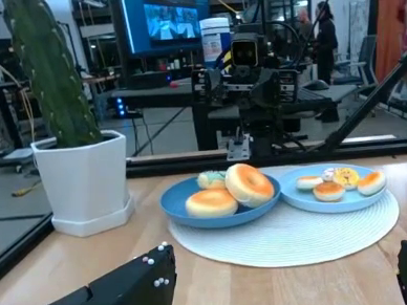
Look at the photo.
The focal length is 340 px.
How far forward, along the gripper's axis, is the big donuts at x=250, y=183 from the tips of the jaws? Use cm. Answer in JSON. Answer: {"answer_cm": 40.8}
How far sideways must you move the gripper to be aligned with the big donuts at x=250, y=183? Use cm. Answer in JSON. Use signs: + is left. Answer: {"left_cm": 1.5}
